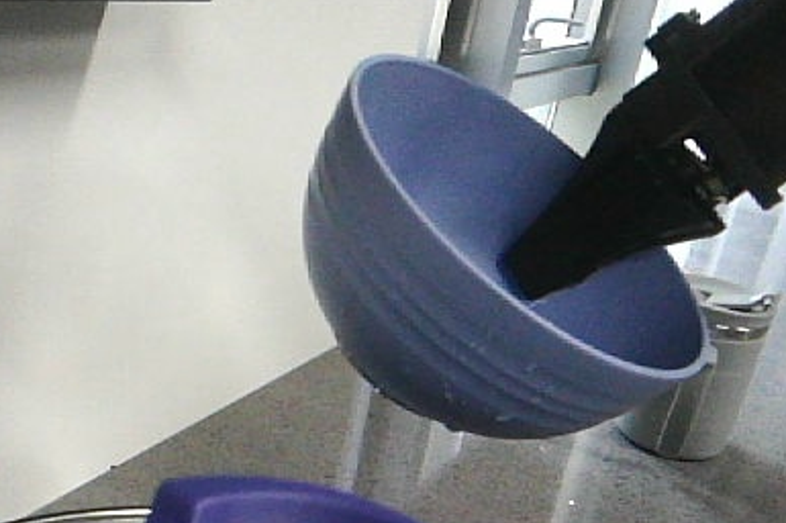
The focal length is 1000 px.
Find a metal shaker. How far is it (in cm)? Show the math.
Pixel: (686, 425)
Edge pixels: (662, 456), (742, 288)
Span in the image = √((742 - 662)² + (456 - 288)²) = 186 px
Physical span ≈ 13.9 cm
Distance = focal length × physical span / span in the image = 1000 × 13.9 / 186 = 74.7 cm
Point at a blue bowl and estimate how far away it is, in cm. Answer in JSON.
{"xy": [431, 172], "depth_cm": 37.7}
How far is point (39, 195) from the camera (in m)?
0.51
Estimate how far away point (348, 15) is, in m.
0.70
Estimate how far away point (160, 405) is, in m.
0.68
